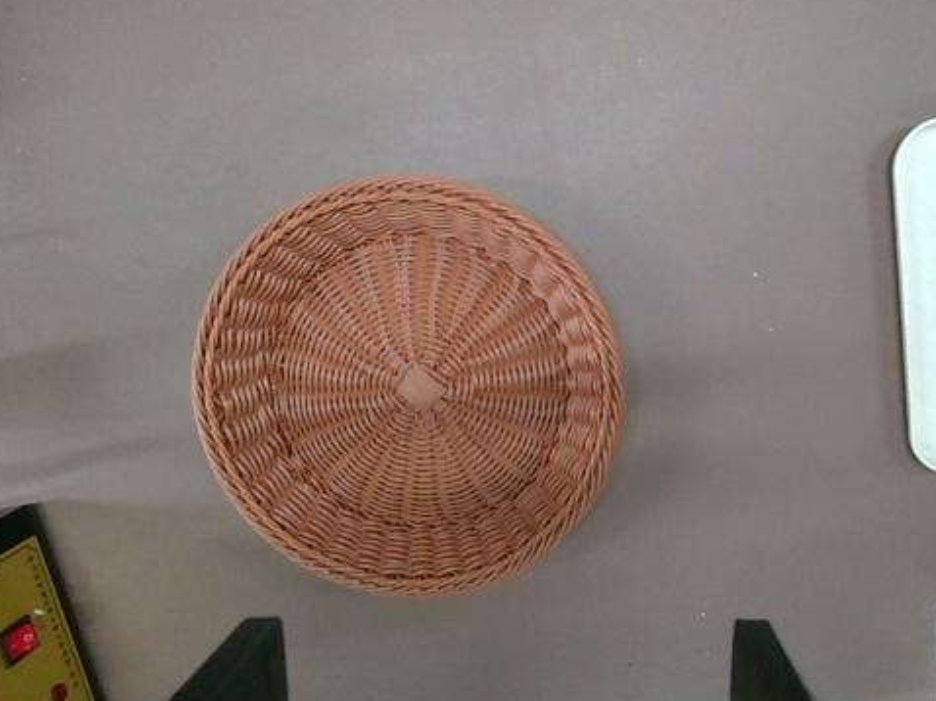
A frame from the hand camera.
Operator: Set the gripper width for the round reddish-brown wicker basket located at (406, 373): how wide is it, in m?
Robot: 0.288 metres
